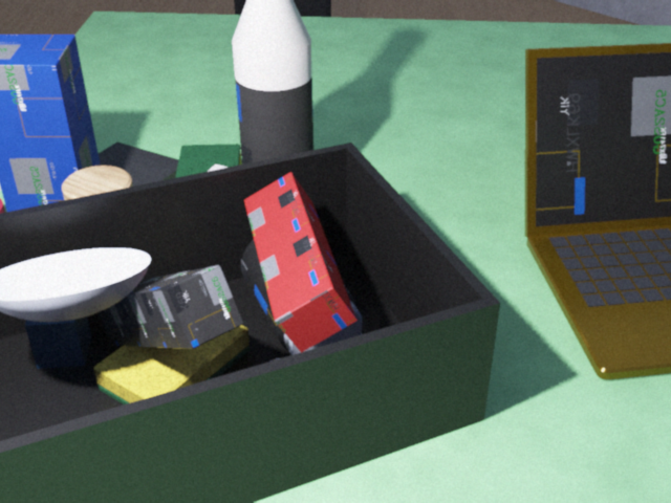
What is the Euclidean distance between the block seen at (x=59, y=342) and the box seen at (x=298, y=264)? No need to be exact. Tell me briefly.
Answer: ~218 millimeters
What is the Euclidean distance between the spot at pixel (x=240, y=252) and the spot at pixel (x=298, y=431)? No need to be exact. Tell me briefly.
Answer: ~255 millimeters
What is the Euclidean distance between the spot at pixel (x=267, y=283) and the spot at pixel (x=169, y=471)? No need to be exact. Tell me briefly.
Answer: ~154 millimeters
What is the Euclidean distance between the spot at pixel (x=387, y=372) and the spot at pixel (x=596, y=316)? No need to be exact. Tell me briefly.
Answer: ~257 millimeters
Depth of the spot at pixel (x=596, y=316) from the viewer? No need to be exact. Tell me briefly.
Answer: I'd estimate 740 millimeters.
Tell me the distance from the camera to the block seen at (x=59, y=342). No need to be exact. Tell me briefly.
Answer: About 692 millimeters.
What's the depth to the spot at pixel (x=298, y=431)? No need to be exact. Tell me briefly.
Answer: I'd estimate 574 millimeters.
